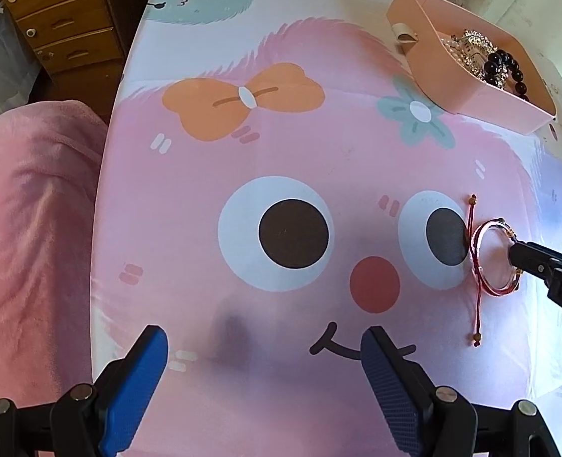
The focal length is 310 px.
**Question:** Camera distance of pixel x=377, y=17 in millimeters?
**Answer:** 254 mm.

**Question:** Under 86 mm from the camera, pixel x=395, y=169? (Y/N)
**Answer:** N

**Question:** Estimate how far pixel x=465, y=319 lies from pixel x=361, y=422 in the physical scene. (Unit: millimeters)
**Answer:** About 101 mm apart.

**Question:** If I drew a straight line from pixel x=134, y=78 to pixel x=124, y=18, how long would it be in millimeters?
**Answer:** About 913 mm apart.

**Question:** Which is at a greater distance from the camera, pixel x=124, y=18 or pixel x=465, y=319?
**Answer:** The farther one is pixel x=124, y=18.

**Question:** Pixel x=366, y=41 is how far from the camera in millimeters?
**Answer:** I'd estimate 238 mm.

